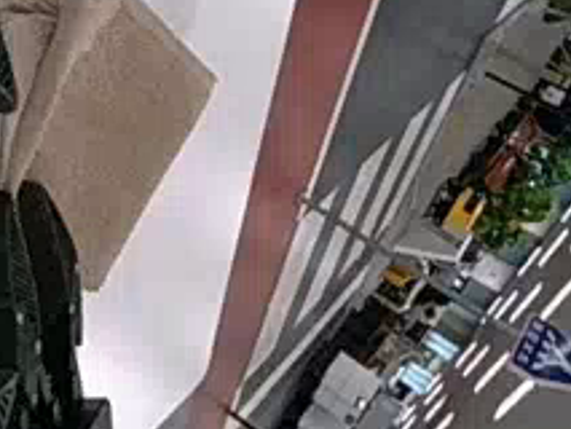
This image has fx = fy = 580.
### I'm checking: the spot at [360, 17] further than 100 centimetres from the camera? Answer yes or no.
Yes.

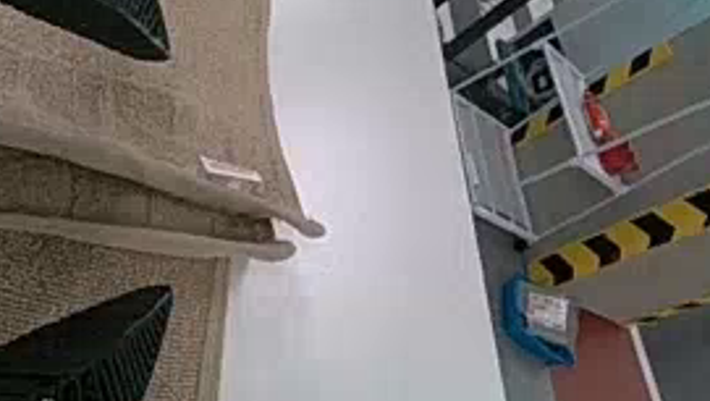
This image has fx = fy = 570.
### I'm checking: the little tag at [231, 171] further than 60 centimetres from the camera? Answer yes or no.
No.

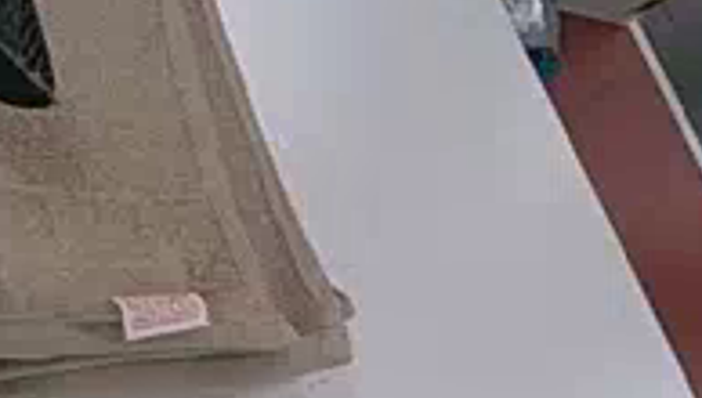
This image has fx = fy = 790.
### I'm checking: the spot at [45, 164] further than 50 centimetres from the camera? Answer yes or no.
No.

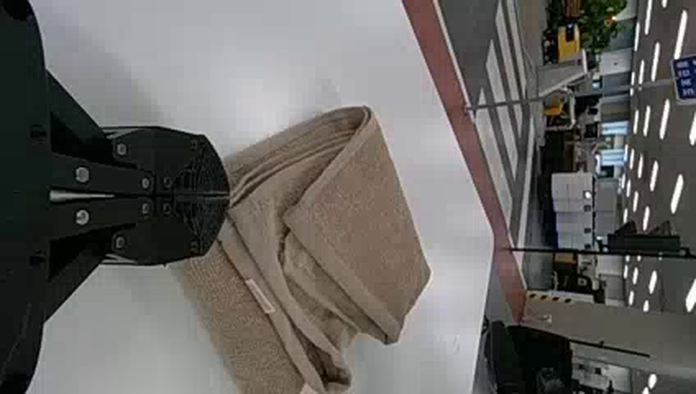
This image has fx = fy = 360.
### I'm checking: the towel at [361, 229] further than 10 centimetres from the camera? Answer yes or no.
Yes.

